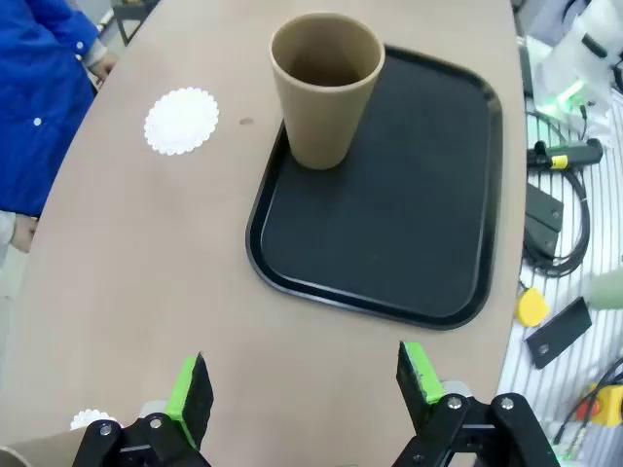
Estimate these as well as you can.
Input: Between the free coaster at pixel (182, 121) and the point at (244, 319), which is nearer the lens?
Output: The point at (244, 319)
Input: delta depth the point at (253, 162) vs the point at (308, 377)?
Output: 52 mm
Input: Is the point at (46, 296) nearer to the camera than the point at (571, 45), or the other way round?
Output: The point at (46, 296)
Input: From where this photo was taken, how far away is the point at (502, 364)?
Output: 334 mm
Input: Along the viewing direction, how far away is the point at (254, 270)?
Output: 355 mm
Input: Find the real distance, not the image one, between the free coaster at pixel (182, 121) and the point at (244, 319).
Output: 247 mm
